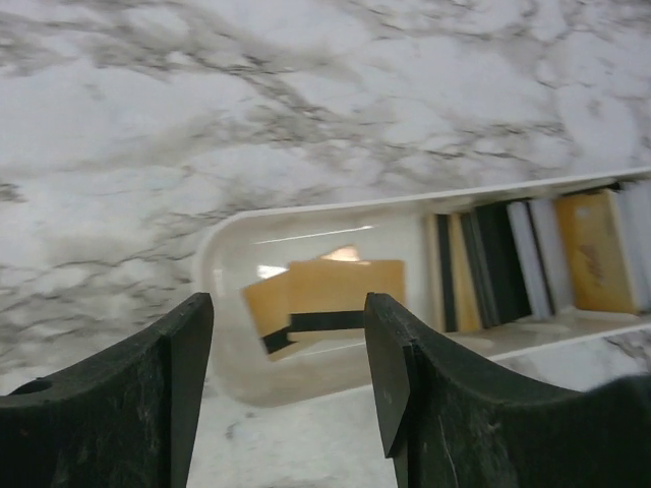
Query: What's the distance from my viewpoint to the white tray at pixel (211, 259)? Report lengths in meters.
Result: 0.294 meters from the camera.
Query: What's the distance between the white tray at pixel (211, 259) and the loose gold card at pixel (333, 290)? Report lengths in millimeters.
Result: Approximately 87 millimeters.
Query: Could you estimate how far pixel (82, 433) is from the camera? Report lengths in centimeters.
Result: 6.0 centimeters or so.
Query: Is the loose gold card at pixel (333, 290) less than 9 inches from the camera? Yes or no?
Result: No.
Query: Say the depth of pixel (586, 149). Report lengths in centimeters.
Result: 37.4 centimeters from the camera.
